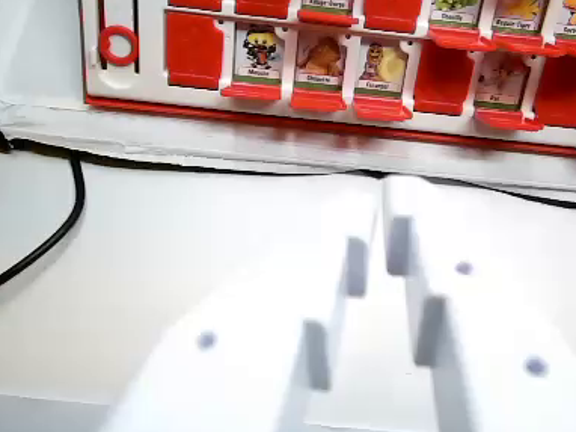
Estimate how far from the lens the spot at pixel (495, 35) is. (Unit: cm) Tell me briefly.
The distance from the camera to the spot at pixel (495, 35) is 24.6 cm.

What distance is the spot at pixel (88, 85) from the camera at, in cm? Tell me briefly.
Relative to the camera, the spot at pixel (88, 85) sits at a depth of 27.0 cm.

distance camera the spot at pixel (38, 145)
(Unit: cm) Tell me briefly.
The z-distance from the camera to the spot at pixel (38, 145) is 29.1 cm.

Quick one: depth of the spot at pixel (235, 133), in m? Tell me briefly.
From where the picture was taken, the spot at pixel (235, 133) is about 0.281 m away.

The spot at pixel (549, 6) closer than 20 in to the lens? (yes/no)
yes

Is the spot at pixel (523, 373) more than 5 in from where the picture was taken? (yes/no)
no

